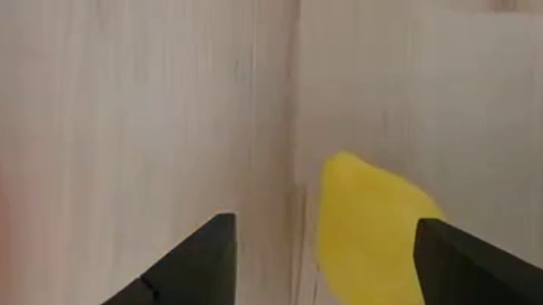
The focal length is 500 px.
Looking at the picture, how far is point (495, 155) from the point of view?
0.598ft

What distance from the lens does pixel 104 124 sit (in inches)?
7.17

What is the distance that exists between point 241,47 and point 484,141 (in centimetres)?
9.5

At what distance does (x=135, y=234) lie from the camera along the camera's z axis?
18.3cm

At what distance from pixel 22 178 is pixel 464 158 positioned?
0.162 metres

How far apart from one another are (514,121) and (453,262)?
0.113m

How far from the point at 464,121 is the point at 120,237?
13.3cm

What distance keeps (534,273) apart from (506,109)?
0.117 meters

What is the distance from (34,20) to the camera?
18.2cm

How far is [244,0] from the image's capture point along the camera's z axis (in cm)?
18.1

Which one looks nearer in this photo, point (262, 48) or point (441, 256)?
point (441, 256)

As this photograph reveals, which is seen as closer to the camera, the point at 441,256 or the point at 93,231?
the point at 441,256

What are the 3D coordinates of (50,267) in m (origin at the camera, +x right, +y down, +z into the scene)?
(-0.081, 0.042, 0.183)

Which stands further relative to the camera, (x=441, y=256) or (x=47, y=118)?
(x=47, y=118)

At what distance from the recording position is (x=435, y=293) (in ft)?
0.319

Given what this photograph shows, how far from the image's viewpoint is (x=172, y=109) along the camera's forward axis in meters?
0.182

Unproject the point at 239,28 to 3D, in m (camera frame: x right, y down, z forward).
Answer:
(-0.012, -0.045, 0.182)

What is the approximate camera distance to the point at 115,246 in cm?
18.3

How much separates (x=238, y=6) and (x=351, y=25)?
42mm

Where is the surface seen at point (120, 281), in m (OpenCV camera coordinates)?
(-0.055, 0.047, 0.183)

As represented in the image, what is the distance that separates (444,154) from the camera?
182 millimetres
